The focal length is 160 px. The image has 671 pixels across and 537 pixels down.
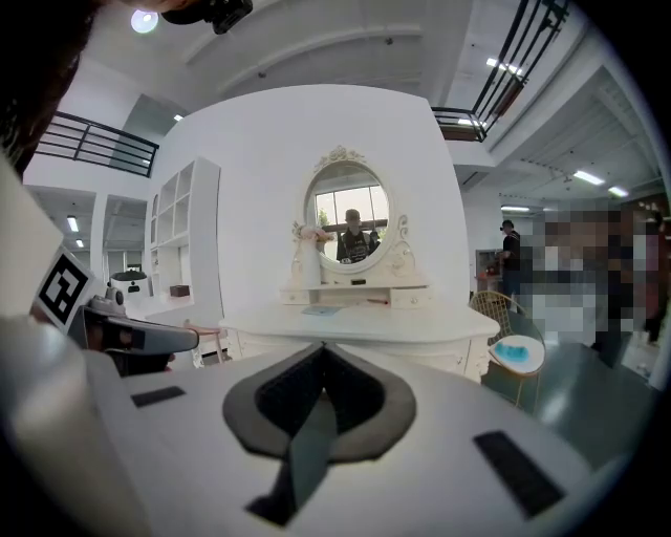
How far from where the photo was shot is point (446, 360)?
13.50 inches

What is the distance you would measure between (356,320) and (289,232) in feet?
2.092

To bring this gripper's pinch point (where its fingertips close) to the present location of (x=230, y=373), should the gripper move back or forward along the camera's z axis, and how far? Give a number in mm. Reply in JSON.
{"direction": "back", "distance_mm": 49}

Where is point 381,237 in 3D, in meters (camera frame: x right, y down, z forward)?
(0.268, -0.158, 0.789)

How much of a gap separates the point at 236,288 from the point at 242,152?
1085 millimetres

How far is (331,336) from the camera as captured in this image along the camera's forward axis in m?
0.428

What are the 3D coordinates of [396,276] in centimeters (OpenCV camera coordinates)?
(33.5, 4.1, 74.7)

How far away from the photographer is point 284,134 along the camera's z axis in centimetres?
89.3

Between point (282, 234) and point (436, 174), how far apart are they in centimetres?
93.9

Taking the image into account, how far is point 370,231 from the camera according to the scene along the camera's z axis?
805mm

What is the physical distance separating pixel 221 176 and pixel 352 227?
1.210 metres

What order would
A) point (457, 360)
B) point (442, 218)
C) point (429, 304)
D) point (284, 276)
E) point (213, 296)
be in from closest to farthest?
point (457, 360), point (429, 304), point (442, 218), point (284, 276), point (213, 296)

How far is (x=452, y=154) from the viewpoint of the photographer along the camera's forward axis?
1.952 meters

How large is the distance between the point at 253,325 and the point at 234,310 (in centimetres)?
74.1

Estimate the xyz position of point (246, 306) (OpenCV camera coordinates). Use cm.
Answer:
(-58.9, 27.7, 104.3)

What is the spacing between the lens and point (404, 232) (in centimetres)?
72.3

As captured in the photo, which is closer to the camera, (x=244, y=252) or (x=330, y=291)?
(x=330, y=291)

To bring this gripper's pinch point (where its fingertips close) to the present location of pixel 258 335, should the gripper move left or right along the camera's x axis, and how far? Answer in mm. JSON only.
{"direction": "left", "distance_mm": 231}

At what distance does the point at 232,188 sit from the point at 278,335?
46.43 inches

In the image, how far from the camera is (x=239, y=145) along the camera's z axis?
1023 millimetres

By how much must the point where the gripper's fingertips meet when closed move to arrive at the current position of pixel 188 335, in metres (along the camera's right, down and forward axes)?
(-0.155, 0.024, 0.032)

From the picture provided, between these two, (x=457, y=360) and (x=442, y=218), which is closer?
(x=457, y=360)

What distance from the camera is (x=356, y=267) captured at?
78.8 cm

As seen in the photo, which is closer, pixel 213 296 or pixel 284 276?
pixel 284 276

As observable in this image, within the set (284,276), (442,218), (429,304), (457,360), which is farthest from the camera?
(284,276)

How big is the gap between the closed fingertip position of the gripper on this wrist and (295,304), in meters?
0.693

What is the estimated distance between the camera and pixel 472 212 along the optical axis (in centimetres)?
256.5
